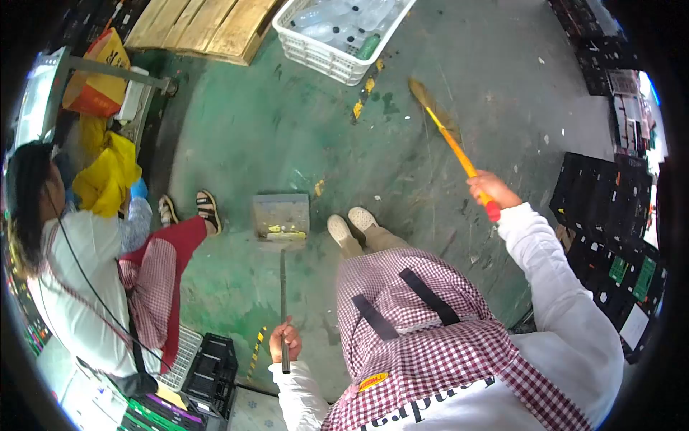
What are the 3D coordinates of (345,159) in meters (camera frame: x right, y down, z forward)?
(0.047, -0.243, 1.003)

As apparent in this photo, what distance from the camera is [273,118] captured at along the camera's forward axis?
90.1 centimetres

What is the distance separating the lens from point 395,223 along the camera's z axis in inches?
43.50

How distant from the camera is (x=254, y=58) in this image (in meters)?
0.80

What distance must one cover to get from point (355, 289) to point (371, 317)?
13.3cm

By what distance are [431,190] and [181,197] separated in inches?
50.38

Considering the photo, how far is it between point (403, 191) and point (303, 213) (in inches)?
19.79

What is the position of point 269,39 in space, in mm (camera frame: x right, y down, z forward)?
(-315, -817, 776)

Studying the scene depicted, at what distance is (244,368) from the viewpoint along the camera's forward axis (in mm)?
1244

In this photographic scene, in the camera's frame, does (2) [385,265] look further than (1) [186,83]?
No

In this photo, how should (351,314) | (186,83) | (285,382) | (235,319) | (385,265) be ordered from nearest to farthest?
(285,382) < (351,314) < (385,265) < (186,83) < (235,319)

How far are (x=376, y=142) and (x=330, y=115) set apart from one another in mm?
244

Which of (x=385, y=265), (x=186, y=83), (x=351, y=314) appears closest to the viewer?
(x=351, y=314)

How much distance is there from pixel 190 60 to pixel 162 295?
1.11 m

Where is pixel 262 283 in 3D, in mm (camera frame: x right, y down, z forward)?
(-392, 386, 1107)

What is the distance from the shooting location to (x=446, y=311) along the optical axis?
0.37 metres

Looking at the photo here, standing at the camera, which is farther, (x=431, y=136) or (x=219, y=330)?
(x=219, y=330)

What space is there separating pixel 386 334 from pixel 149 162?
1321 mm

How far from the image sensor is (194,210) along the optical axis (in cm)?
94.2

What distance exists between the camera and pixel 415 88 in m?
0.86

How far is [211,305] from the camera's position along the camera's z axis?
1125 millimetres

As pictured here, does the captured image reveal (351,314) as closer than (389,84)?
Yes

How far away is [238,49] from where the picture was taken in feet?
2.24
